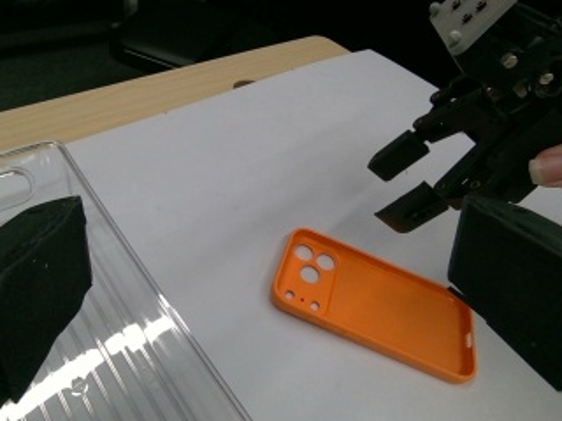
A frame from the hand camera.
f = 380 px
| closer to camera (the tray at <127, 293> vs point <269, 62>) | the tray at <127, 293> |
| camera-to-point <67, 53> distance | 1489 mm |
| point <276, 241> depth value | 319 mm |
